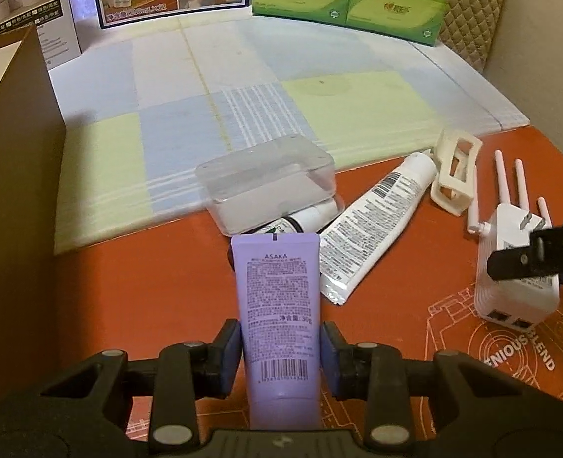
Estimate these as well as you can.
(1) What is the direct line distance between the purple tube seen at (279, 315) and the orange cardboard seen at (141, 291) (millimetres)? Roughly is fine. Tell me briefly.
Solution: I get 117 mm.
(2) What's the camera's distance to the white tube seen at (371, 231) (millimetres)? Roughly is fine. Tell me briefly.
Solution: Somewhere near 254 mm.
(3) Roughly how far is the small dark bottle seen at (306, 218) from the checked mat seen at (241, 86) in the actual scene (millimetres)? Roughly is fine. Tell me briefly.
Solution: About 190 mm apart.
(4) Tell me the distance from the viewpoint to the checked mat seen at (241, 86). Report lengths in millimetres. Roughly is fine. Tell me briefly.
Solution: Estimated at 360 mm.
(5) What depth does the camera see the cream hair clip seen at (456, 175) at (millimetres)? Roughly is fine. Tell me briefly.
Solution: It's about 273 mm away.
(6) please estimate depth for the orange cardboard seen at (141, 291)
Report lengths in millimetres. Roughly is fine. Tell me briefly.
Solution: The orange cardboard seen at (141, 291) sits about 225 mm away.
(7) distance from camera to pixel (173, 21) (millimetres)? Roughly is fine. Tell me briefly.
Solution: Its depth is about 453 mm.
(8) What's the camera depth reading for the purple tube seen at (279, 315) (millimetres)? Roughly is fine. Tell me briefly.
Solution: It's about 150 mm away.
